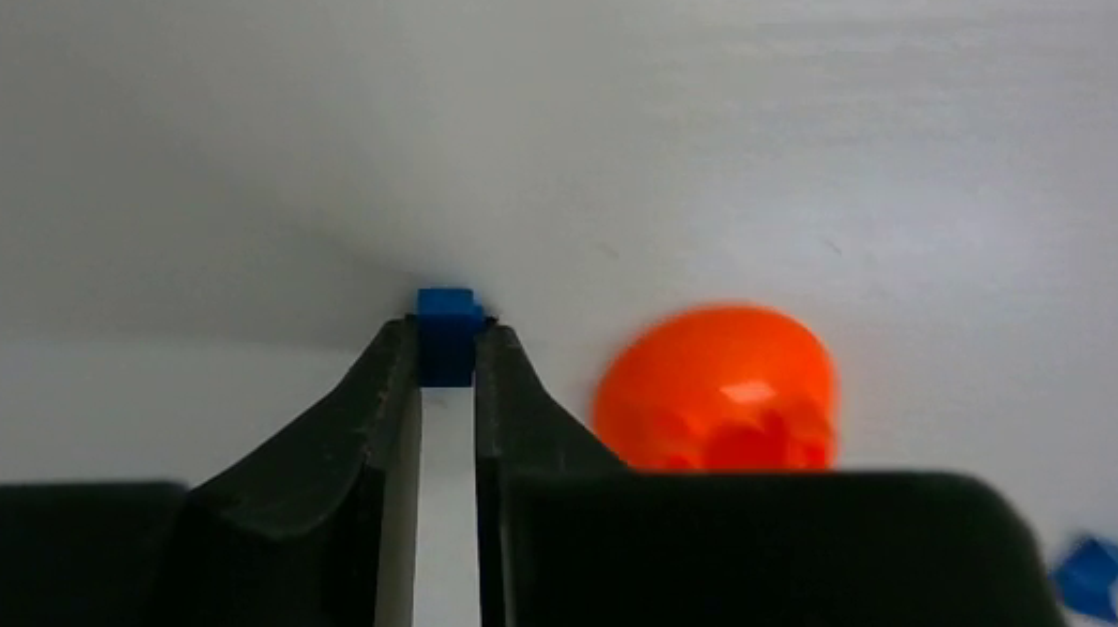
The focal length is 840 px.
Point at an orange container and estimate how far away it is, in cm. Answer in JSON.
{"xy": [727, 388], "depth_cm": 15.3}
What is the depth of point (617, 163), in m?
0.14
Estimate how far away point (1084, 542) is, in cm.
18.1
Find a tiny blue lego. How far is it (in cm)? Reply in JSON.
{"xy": [450, 317], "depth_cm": 14.2}
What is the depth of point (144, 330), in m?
0.15
